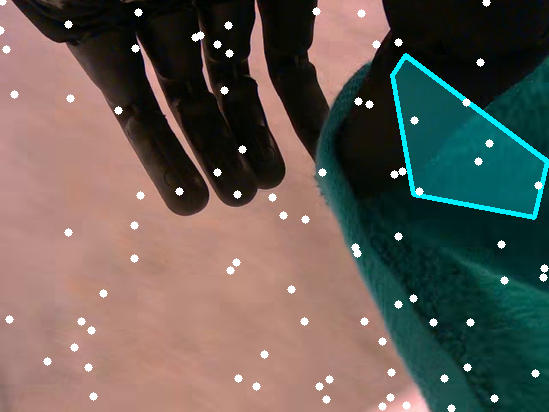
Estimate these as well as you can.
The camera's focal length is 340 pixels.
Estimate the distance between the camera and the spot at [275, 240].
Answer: roughly 719 mm
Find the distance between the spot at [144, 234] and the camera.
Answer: roughly 636 mm
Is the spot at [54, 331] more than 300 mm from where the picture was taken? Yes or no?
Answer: yes
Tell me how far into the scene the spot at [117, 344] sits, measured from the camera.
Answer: roughly 614 mm
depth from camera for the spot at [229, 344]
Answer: roughly 639 mm
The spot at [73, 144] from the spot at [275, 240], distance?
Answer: roughly 425 mm
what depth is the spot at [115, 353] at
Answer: roughly 612 mm
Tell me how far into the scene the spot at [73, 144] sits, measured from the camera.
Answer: roughly 604 mm
